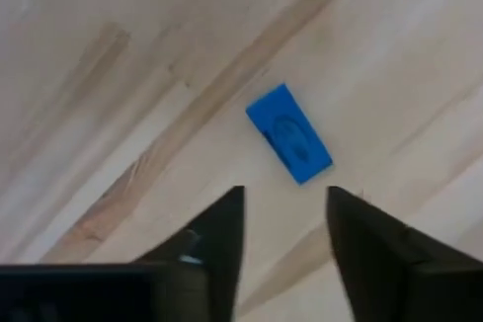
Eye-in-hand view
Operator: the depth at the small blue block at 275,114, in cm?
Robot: 13.4 cm
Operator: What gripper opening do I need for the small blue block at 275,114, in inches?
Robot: 0.8 in
